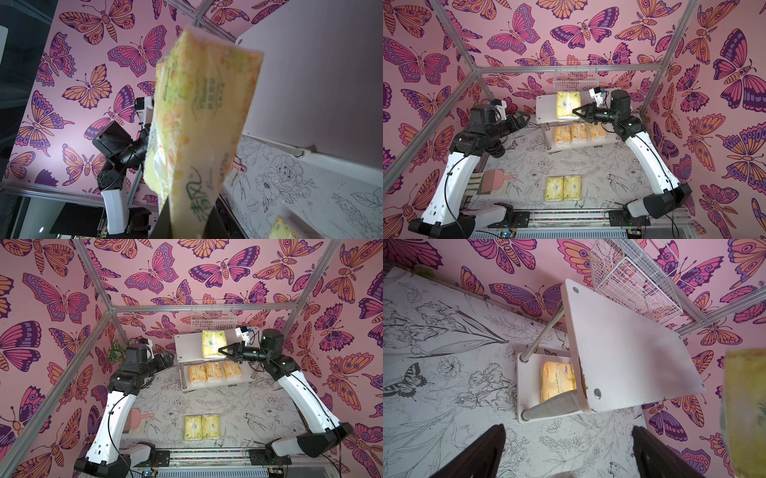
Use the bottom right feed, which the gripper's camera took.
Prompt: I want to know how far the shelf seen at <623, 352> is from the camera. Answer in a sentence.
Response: Relative to the camera, the shelf seen at <623, 352> sits at a depth of 9.2 in.

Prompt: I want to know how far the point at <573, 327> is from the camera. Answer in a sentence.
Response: Relative to the camera, the point at <573, 327> sits at a depth of 7.4 in.

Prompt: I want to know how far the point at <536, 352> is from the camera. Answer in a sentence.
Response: Relative to the camera, the point at <536, 352> sits at a depth of 21.1 in.

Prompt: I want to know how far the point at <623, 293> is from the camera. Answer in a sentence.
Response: Relative to the camera, the point at <623, 293> sits at a depth of 21.1 in.

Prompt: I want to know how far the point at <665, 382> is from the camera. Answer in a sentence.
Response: Relative to the camera, the point at <665, 382> sits at a depth of 11.2 in.

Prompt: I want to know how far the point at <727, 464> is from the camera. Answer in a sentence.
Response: Relative to the camera, the point at <727, 464> sits at a depth of 21.6 in.

